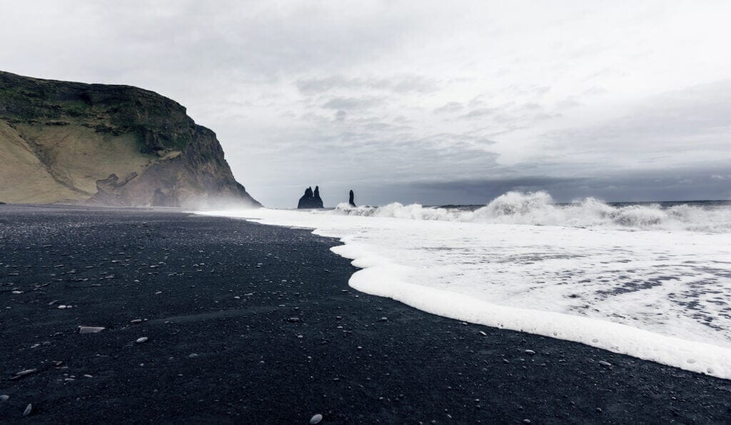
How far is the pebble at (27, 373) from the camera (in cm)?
263.6
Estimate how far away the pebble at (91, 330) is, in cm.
354.5
